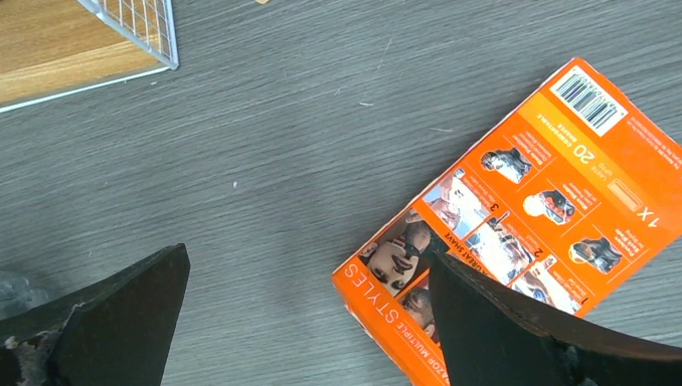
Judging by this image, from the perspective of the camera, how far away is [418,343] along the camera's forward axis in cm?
22.9

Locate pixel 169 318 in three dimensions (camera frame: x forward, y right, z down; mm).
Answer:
(129, -53, 38)

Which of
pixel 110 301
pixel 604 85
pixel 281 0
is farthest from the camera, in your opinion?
pixel 281 0

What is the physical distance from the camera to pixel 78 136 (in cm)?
29.1

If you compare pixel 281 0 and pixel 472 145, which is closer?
pixel 472 145

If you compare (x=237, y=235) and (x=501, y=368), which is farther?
(x=237, y=235)

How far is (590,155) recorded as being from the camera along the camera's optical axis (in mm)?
227

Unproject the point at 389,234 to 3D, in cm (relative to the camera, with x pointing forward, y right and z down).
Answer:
(23.6, 2.6, 2.3)

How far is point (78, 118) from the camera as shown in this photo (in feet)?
0.959

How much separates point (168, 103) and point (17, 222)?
14.0 cm

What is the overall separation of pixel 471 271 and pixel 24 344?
0.341 feet

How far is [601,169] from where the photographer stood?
0.226m

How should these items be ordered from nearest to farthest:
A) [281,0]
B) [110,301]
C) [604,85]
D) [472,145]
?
[110,301]
[604,85]
[472,145]
[281,0]

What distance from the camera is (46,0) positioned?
290 millimetres

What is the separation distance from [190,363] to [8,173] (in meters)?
0.190

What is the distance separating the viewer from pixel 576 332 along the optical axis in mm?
82

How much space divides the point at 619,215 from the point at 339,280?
0.145m

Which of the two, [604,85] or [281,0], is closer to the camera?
[604,85]

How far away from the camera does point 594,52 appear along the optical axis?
256 mm

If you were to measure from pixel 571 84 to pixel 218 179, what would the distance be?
20.7cm

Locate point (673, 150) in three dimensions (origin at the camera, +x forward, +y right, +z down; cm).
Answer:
(22.3, 16.2, -2.1)

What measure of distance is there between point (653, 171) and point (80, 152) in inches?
13.41

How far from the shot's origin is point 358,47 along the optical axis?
273mm
